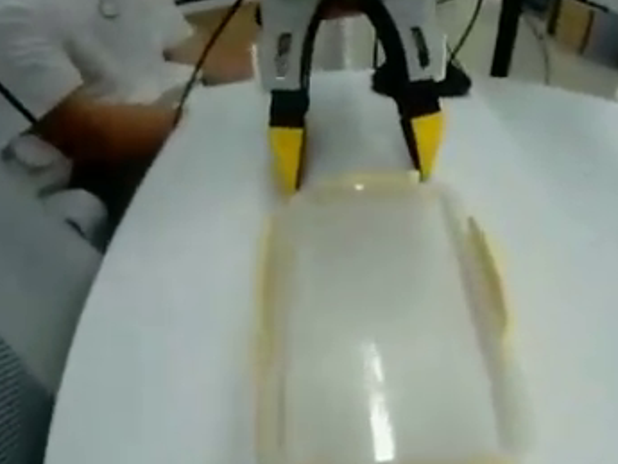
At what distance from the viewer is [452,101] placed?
0.35 meters

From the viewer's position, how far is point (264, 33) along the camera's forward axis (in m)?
0.20

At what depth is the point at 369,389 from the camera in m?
0.14

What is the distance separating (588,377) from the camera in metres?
0.13

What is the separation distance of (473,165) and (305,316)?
0.564 feet

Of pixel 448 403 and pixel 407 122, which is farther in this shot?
pixel 407 122

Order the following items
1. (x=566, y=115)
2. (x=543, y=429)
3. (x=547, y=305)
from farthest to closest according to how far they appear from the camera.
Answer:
(x=566, y=115) > (x=547, y=305) > (x=543, y=429)

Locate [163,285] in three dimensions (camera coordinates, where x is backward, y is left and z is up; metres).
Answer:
(-0.201, 0.082, -0.027)

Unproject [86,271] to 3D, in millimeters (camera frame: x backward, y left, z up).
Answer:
(-222, 150, -17)

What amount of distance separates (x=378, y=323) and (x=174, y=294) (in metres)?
0.11

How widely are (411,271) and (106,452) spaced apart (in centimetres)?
17.6

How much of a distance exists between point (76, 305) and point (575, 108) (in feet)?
1.72

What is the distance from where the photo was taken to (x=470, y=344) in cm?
15.3

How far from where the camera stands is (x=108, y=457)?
0.13m

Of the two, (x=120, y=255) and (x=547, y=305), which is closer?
(x=547, y=305)

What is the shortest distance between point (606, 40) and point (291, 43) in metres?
4.75

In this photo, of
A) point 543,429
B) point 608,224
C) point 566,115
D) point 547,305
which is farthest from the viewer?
point 566,115

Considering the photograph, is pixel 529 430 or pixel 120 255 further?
pixel 120 255

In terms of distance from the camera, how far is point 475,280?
0.18 m

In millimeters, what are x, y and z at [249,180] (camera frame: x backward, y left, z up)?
(-264, 42, 37)

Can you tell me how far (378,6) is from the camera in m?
0.19

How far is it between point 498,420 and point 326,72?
1.330ft

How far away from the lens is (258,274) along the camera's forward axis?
0.648 ft
